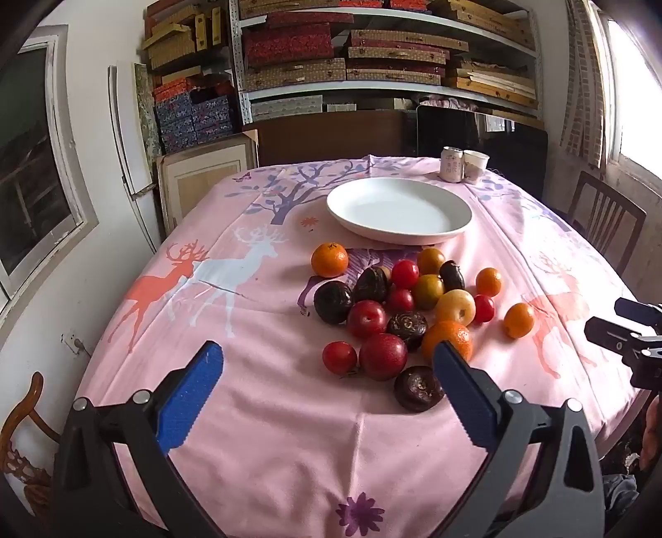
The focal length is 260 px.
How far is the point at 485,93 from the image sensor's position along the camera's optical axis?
0.973 metres

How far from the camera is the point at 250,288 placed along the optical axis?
0.315 metres

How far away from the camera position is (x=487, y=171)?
65.8 cm

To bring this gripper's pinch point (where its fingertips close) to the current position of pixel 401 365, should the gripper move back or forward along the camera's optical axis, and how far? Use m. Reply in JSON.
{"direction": "forward", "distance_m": 0.058}

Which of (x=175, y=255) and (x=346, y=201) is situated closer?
(x=175, y=255)

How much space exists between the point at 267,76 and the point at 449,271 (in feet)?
4.431

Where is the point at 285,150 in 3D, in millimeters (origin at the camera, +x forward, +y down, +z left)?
(1263, -663, 230)

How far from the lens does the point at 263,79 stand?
3.355ft

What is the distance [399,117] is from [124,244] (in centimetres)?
163.1

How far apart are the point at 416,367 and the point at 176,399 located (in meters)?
0.181

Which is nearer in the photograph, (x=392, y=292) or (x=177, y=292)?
(x=392, y=292)

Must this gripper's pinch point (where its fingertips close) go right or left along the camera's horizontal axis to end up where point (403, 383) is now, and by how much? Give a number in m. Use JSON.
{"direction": "right", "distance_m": 0.059}

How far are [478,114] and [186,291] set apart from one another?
153.6 cm

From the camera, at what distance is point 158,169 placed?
1192mm

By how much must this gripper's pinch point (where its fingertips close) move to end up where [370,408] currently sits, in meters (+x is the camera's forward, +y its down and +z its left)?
(0.052, 0.074, -0.034)

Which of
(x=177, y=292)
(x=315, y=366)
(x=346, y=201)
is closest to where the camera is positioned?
(x=315, y=366)

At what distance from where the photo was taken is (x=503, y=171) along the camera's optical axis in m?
1.174

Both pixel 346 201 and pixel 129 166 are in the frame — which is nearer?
pixel 346 201

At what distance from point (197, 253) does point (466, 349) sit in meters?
0.397

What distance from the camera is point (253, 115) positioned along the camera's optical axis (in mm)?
1185

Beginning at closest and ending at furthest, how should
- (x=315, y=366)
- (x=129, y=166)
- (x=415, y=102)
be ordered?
1. (x=315, y=366)
2. (x=129, y=166)
3. (x=415, y=102)

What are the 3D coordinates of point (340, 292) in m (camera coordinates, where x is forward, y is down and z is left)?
(0.252, 0.020, -0.013)

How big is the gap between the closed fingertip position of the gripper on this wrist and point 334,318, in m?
0.121

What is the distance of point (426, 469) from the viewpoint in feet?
0.423

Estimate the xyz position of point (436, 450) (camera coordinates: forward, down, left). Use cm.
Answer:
(14.0, 12.9, -7.9)

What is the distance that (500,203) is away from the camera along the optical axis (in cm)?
47.6

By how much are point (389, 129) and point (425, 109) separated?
0.234 meters
